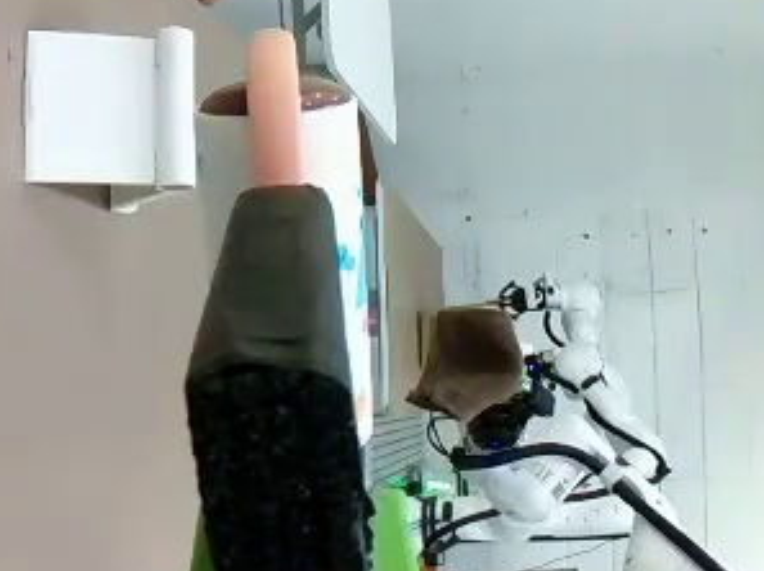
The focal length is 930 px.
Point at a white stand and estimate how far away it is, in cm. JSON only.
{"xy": [106, 96], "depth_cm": 59.1}
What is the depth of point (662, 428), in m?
3.720
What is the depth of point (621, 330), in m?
3.820
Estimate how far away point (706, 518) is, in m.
3.621
